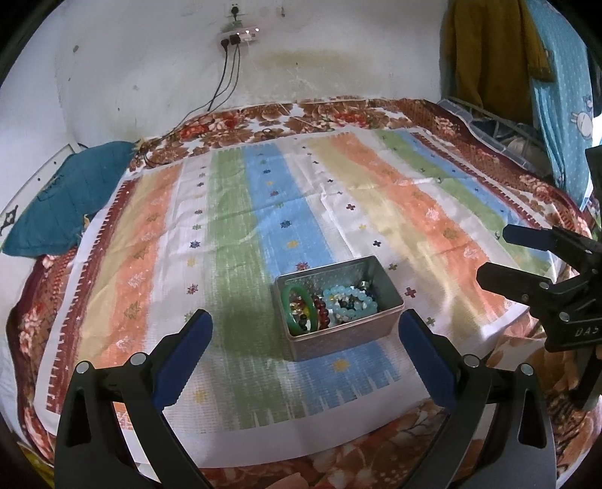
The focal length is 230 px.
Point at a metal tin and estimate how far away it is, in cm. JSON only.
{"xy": [345, 335], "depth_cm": 24.6}
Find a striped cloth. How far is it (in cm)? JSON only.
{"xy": [233, 225], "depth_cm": 45.5}
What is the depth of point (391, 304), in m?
0.275
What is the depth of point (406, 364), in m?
0.241
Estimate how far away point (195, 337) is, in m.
0.091
